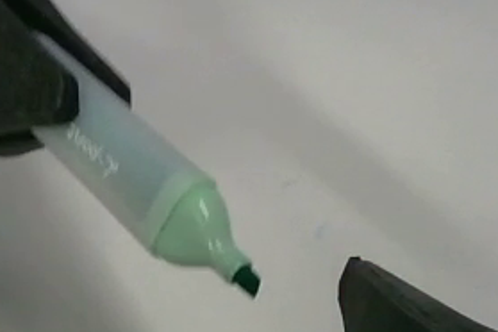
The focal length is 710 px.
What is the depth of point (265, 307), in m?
0.348
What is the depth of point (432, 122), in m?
0.356
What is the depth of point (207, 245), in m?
0.154
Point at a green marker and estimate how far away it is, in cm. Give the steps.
Position in the image: (172, 207)
Edges: (106, 207), (169, 144)
Apparent size = √((169 − 106)² + (207 − 144)²) = 89 px
Real size ≈ 2.1 cm
Distance = focal length × real size ÷ apparent size = 710 × 2.1 ÷ 89 = 16.8 cm
